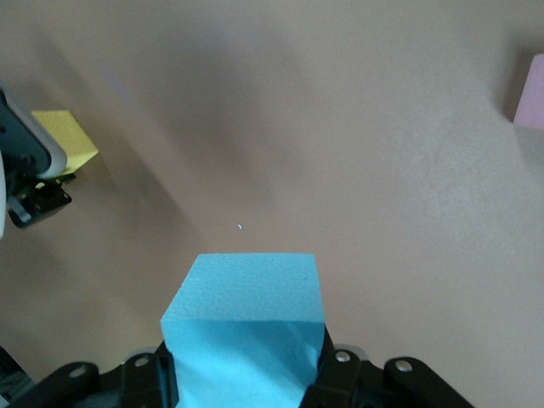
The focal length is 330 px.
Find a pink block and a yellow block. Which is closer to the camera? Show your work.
Pink block: at (529, 115), depth ~ 30.0 cm
Yellow block: at (61, 125), depth ~ 36.6 cm
Comparison: 30.0 < 36.6
Answer: pink block
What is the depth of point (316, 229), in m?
0.378
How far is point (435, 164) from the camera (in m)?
0.330
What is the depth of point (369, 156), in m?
0.341
